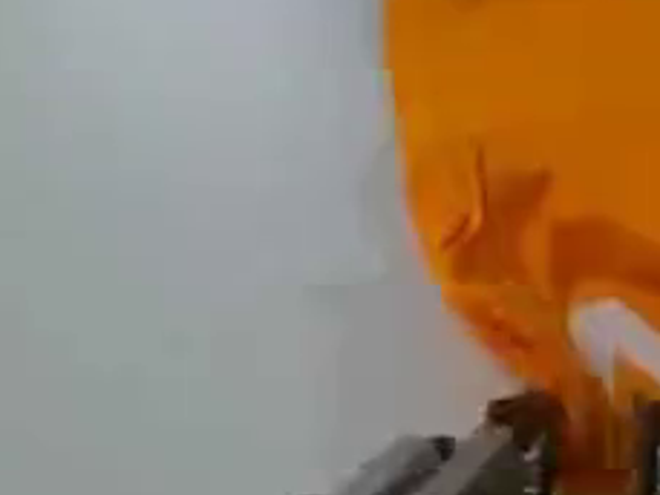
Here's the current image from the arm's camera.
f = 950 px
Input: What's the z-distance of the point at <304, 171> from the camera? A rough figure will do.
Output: ~37 cm
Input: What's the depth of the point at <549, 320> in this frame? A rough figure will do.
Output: ~27 cm
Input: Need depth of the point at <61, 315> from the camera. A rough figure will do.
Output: ~32 cm
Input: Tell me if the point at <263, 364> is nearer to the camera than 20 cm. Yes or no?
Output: no
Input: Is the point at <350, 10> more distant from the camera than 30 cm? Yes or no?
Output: yes
